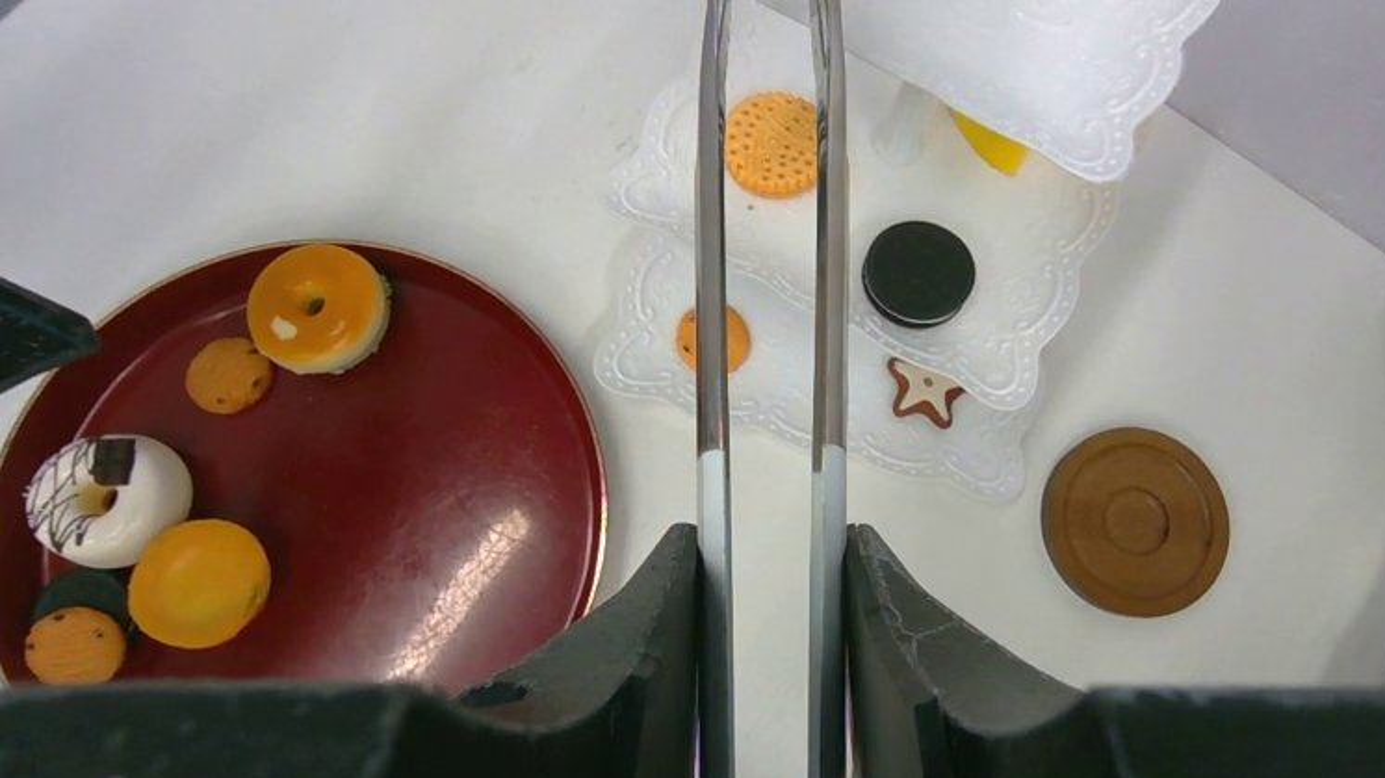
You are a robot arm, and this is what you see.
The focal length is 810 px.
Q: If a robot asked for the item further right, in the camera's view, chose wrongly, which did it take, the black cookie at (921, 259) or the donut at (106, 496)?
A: the donut
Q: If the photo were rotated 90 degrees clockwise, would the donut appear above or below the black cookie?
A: above
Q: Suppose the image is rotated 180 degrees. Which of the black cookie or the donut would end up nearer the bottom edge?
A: the black cookie
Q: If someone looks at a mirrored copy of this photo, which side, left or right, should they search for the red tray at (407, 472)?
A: right
